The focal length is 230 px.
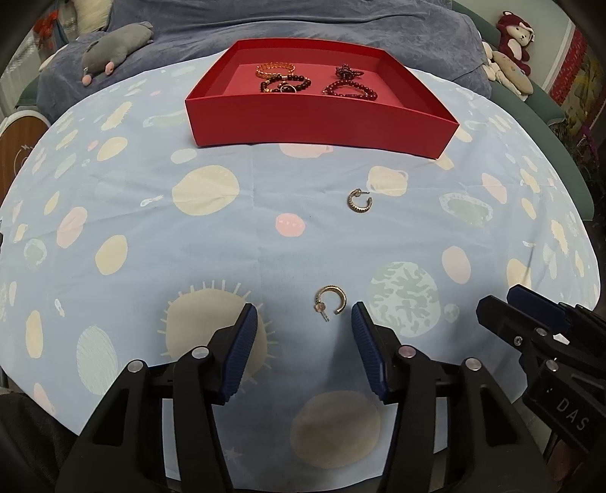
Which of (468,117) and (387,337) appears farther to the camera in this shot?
(468,117)

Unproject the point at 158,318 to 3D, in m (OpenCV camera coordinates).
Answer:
(-0.087, 0.043, 0.116)

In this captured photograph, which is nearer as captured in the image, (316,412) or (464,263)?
(316,412)

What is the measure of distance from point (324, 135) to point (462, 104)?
0.368 metres

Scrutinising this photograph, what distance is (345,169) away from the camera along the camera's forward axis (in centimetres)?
18.0

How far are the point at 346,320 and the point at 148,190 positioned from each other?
0.588 ft

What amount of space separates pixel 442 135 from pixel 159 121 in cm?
30.5

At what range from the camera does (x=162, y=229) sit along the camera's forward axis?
143 mm

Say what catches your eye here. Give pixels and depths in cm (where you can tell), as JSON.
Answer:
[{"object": "red tray", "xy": [318, 125], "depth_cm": 17.3}, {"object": "dark red bead bracelet", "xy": [350, 89]}, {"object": "light blue cloth", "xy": [211, 235], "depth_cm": 14.4}, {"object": "grey plush toy", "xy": [113, 41]}, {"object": "blue-covered sofa", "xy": [303, 22]}]

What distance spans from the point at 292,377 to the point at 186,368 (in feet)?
0.205

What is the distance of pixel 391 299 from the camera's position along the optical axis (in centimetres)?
13.4

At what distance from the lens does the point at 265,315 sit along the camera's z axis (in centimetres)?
12.4

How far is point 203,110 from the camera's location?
149 mm

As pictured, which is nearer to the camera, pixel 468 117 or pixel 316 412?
pixel 316 412

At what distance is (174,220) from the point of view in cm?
14.7

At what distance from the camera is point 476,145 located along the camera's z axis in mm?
237

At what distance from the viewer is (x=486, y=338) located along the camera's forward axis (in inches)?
4.80

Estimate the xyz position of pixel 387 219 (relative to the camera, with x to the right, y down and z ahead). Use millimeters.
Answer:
(61, -20, 161)
